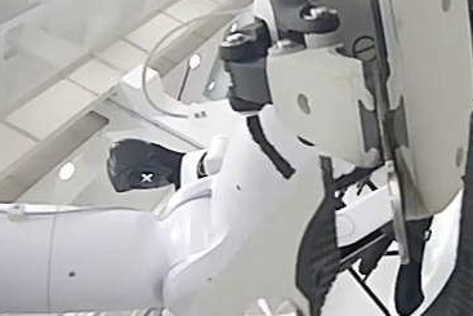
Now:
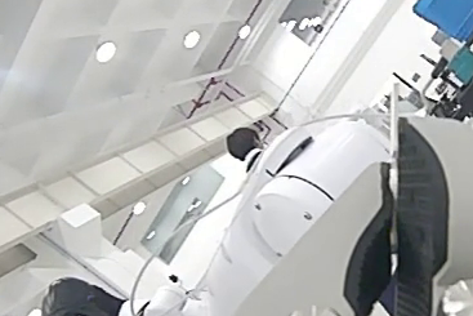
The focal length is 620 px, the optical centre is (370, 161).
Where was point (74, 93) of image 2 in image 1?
out of view
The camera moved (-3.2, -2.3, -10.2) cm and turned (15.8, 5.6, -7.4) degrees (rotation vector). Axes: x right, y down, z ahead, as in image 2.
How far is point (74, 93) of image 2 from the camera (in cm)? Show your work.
Match in image 1: out of view, so can't triangulate
Depth by eye ≈ 528.7 cm
